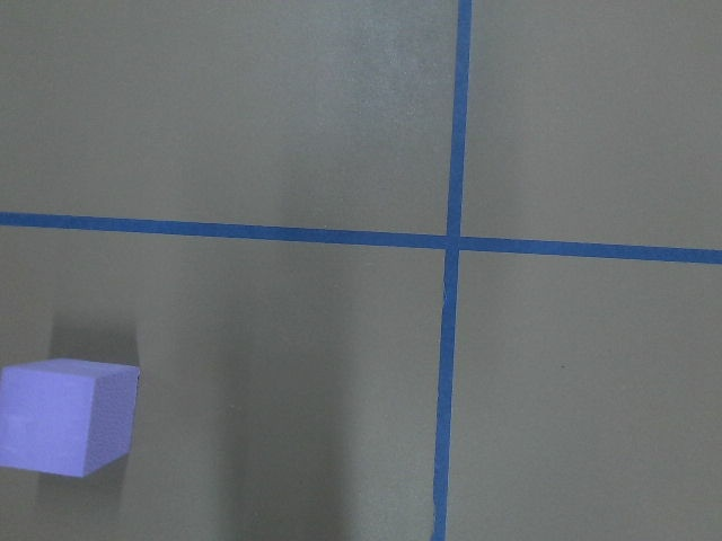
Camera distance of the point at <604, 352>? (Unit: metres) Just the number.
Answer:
0.370
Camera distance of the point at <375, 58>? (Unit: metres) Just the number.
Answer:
0.388
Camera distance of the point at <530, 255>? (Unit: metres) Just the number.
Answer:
0.376
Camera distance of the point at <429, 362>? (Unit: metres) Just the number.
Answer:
0.373
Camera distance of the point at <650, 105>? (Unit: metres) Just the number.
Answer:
0.379
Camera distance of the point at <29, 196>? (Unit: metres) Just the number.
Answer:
0.389
